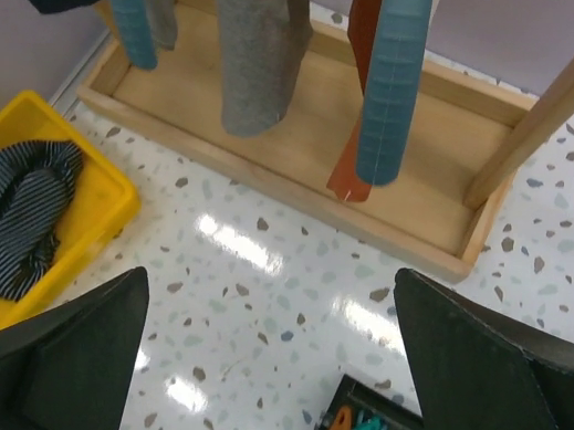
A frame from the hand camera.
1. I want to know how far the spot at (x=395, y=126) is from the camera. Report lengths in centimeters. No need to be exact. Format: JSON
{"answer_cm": 14}
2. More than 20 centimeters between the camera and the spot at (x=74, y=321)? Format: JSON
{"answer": false}
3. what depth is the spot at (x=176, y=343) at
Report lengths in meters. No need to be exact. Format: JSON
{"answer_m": 0.54}
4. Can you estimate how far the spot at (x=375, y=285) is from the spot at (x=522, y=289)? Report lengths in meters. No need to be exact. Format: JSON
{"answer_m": 0.17}
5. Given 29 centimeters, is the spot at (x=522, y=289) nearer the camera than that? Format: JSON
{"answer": false}
